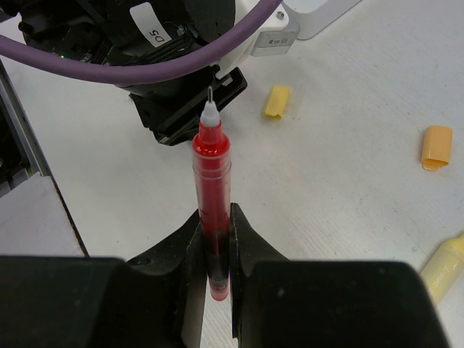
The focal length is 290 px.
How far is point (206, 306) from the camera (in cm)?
28.6
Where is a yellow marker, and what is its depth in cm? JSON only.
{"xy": [442, 264], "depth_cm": 25.3}
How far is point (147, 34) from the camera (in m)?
0.145
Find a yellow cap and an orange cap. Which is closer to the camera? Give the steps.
Yellow cap: pixel (276, 101), depth ≈ 33.2 cm
Orange cap: pixel (436, 147), depth ≈ 28.1 cm
Comparison: 28.1 < 33.2
Closer: orange cap
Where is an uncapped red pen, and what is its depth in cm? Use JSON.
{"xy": [212, 167], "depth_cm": 7.3}
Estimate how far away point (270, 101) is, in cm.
33.3
